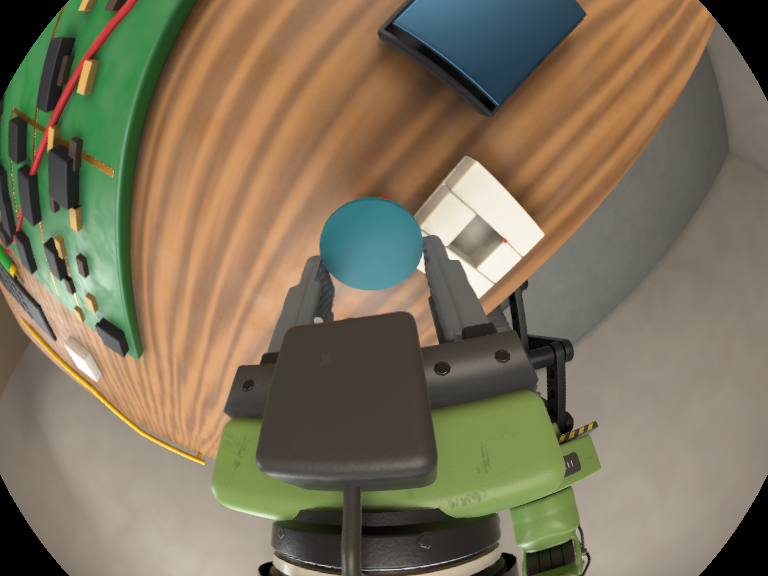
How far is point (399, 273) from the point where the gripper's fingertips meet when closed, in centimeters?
1.6

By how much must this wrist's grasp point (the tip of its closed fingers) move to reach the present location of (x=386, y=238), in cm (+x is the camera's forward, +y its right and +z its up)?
(-1.6, 0.6, 1.3)

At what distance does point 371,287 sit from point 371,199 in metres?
0.06

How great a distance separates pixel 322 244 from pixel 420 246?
0.183 feet

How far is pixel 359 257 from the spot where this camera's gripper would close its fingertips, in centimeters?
1.3

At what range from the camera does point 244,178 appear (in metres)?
0.17

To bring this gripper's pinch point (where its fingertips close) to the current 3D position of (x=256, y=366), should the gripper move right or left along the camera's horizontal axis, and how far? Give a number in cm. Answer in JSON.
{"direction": "left", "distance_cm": 3.8}

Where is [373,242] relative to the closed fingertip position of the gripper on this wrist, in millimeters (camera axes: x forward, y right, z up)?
(-15, -1, 11)

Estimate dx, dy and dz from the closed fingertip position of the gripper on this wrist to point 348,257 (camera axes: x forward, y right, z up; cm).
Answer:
(-1.0, -1.6, 0.3)

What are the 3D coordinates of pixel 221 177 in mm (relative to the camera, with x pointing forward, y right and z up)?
(162, -128, 87)

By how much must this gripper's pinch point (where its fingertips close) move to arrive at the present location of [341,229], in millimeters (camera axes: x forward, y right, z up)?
(-21, -18, 17)

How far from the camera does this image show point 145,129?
12.0 centimetres

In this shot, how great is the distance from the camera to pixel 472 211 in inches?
6.61

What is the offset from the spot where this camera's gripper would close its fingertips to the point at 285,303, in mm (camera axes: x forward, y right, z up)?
(-39, -43, -22)

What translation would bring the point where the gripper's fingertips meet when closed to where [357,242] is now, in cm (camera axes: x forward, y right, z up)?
(-1.5, -1.0, 1.1)

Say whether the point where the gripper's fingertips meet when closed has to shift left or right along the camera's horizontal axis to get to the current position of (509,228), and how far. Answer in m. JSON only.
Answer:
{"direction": "right", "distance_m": 0.100}

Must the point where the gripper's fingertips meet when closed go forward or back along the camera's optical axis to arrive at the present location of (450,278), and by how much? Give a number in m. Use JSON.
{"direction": "back", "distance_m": 0.046}

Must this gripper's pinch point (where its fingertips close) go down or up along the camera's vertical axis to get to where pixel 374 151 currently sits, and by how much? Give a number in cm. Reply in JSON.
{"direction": "up", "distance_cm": 8.1}

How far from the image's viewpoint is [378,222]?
0.14 meters
